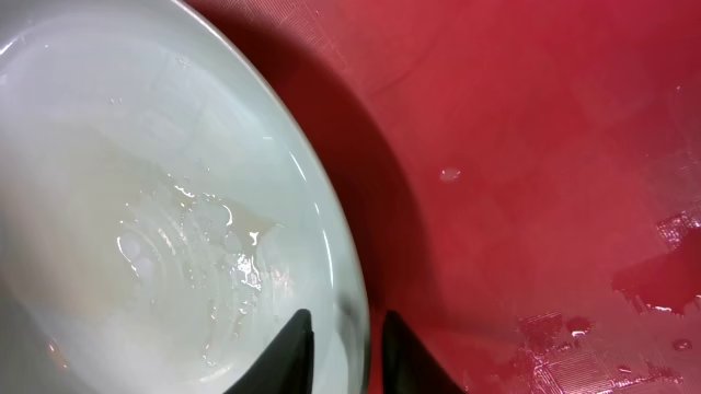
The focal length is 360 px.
Fingertips: closer than 11cm to the whitish plate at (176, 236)? Yes or no? Yes.
